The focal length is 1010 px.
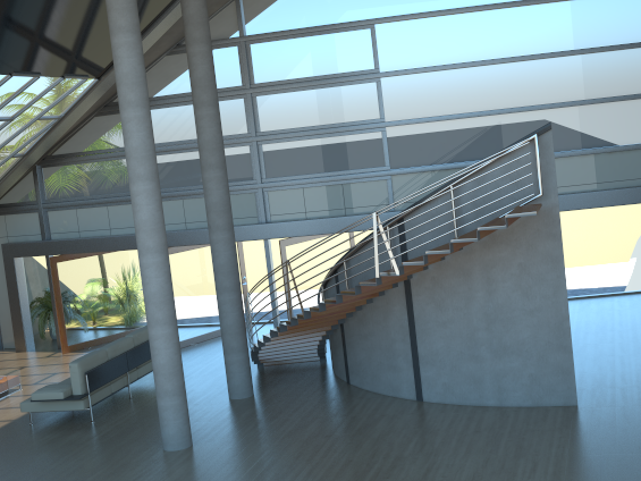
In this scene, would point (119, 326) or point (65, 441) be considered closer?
point (65, 441)

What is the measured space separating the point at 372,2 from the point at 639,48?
15.8ft

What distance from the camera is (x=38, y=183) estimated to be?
20686mm

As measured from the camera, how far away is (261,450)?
41.2 feet

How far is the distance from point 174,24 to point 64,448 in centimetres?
792

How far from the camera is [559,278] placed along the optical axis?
12679mm

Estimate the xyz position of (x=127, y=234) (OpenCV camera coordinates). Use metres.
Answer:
(-3.77, -0.13, 19.86)

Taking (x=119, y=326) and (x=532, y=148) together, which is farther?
(x=119, y=326)

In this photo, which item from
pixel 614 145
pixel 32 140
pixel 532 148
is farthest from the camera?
pixel 32 140

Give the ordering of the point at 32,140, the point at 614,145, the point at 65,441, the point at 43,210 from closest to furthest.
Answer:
the point at 65,441, the point at 614,145, the point at 32,140, the point at 43,210

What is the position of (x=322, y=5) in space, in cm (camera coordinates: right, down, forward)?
(4, -428, 1821)

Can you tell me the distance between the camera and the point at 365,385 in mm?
14834

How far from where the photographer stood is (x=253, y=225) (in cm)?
1877

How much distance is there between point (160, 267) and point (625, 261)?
14482 millimetres

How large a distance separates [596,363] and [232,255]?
18.5 ft

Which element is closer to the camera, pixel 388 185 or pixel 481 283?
pixel 481 283

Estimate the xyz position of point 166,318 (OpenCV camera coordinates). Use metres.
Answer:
(-1.95, 0.98, 12.86)

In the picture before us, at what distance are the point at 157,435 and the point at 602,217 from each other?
2334cm

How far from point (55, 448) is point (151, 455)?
65.5 inches

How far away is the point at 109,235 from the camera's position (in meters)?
20.1

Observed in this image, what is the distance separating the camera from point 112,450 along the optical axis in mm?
13345

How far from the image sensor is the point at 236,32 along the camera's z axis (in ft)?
61.3

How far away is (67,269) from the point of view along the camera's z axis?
20525 millimetres
